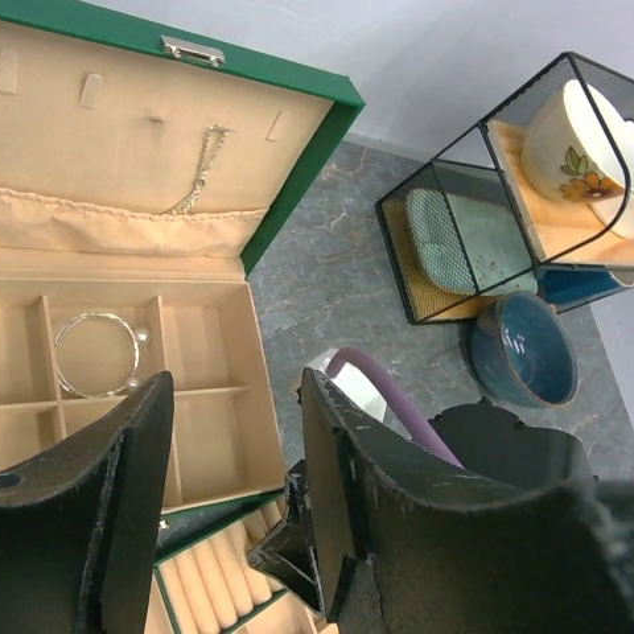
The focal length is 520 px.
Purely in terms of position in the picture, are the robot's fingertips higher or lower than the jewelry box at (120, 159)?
lower
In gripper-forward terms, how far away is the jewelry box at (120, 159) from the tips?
19.3 cm
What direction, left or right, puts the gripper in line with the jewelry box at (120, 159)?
left
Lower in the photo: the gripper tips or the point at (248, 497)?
the point at (248, 497)
